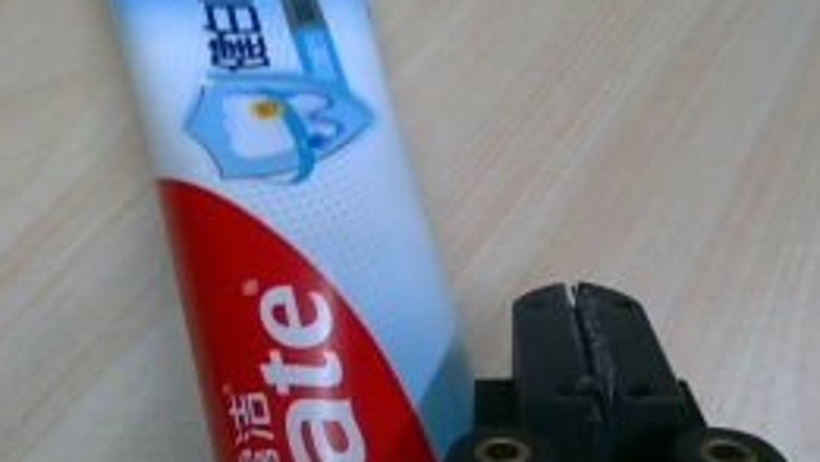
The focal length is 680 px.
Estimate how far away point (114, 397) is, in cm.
11.7
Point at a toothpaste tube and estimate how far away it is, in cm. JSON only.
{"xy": [334, 375], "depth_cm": 10.4}
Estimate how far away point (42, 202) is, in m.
0.129
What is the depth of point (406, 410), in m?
0.099
